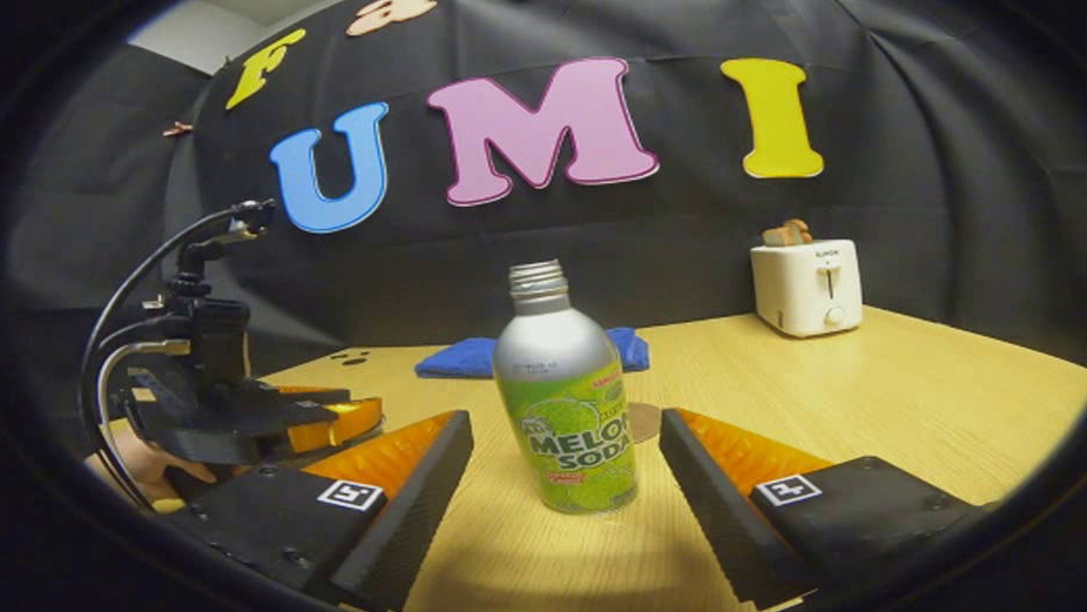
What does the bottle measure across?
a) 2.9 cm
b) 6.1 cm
b)
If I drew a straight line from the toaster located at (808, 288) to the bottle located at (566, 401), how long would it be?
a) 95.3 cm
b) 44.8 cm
b)
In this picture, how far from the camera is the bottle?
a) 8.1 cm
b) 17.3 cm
b)
